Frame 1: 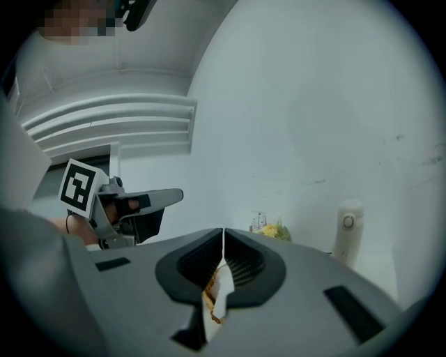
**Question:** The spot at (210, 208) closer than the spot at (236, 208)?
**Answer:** No.

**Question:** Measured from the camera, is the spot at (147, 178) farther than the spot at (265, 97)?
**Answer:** Yes.

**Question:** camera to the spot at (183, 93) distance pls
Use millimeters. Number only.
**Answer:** 1431

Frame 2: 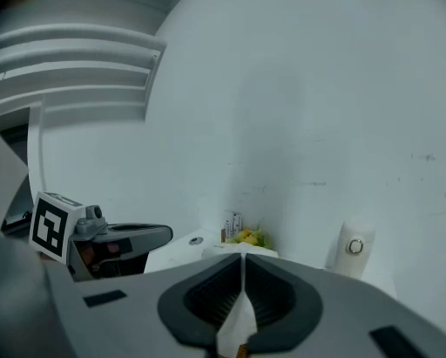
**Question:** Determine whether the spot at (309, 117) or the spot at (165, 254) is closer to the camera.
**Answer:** spot at (309, 117)

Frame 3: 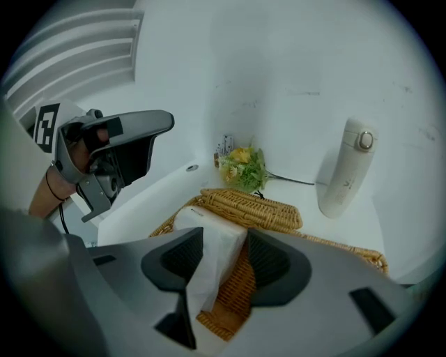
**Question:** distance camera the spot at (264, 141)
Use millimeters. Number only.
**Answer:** 309

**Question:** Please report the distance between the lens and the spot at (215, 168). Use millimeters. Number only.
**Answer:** 465

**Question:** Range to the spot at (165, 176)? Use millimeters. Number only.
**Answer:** 515

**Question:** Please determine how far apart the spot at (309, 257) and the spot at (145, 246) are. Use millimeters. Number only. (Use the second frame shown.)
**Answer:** 393

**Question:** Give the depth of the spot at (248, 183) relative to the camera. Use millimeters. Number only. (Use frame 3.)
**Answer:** 292

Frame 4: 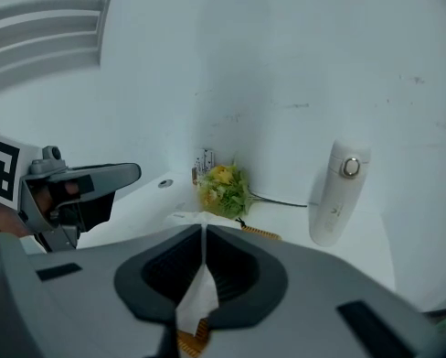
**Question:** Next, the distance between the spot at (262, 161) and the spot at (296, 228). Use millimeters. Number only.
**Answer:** 183

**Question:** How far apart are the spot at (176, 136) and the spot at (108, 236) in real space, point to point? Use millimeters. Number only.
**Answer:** 425

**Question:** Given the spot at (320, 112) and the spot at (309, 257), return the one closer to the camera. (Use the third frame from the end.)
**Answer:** spot at (320, 112)

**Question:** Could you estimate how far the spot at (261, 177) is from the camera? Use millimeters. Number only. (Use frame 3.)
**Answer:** 285

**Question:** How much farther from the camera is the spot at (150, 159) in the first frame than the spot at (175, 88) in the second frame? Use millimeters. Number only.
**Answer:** 459

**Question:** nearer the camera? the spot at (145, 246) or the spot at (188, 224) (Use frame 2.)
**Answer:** spot at (145, 246)

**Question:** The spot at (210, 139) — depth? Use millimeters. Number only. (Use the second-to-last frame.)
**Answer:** 456

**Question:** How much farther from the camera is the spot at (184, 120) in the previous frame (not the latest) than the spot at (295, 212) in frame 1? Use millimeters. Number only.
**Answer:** 174

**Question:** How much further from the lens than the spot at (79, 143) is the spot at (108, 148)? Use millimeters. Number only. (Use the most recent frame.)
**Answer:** 195

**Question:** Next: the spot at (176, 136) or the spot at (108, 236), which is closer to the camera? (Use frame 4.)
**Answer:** spot at (108, 236)

